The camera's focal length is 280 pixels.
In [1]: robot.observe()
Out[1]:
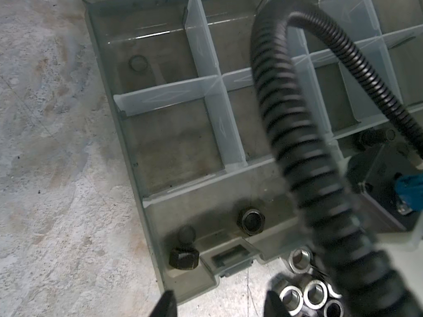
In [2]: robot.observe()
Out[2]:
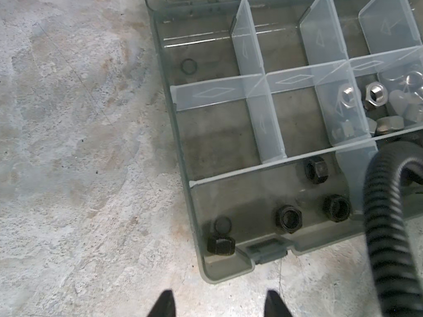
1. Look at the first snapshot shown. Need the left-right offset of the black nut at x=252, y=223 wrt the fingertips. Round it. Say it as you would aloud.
Right: three centimetres
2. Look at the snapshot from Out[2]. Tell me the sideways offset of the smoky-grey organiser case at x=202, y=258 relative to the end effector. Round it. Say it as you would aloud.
Left: one centimetre
